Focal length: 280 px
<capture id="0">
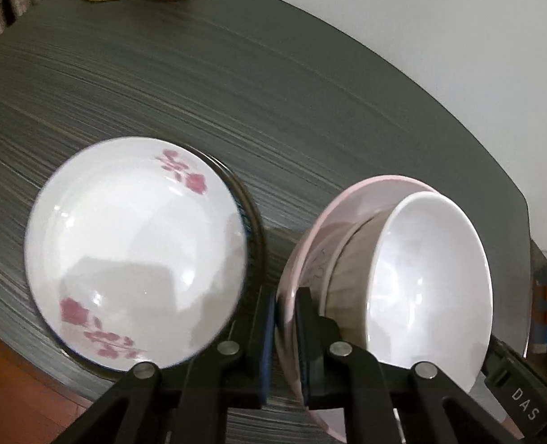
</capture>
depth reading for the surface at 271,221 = 9.7 inches
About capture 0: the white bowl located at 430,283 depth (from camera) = 6.1 inches
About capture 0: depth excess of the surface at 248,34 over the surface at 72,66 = 3.6 inches
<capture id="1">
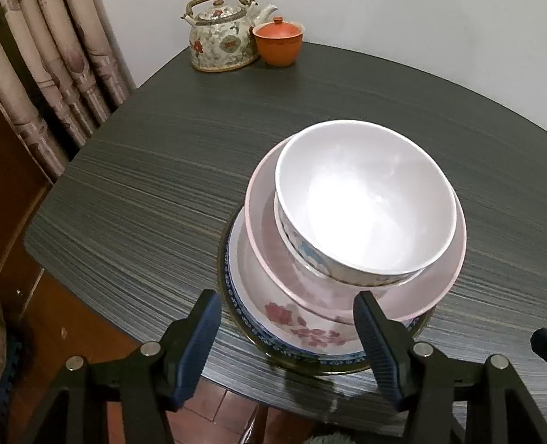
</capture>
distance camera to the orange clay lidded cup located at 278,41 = 14.6 inches
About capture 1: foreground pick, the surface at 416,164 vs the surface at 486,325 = the surface at 416,164
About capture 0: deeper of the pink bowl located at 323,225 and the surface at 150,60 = the surface at 150,60
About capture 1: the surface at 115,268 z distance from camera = 9.7 inches
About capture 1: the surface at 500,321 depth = 7.4 inches
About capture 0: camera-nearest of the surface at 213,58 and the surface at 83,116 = the surface at 83,116
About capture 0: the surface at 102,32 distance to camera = 9.3 inches
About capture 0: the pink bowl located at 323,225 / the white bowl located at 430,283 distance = 3.6 inches
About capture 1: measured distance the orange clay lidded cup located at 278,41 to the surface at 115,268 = 15.4 inches
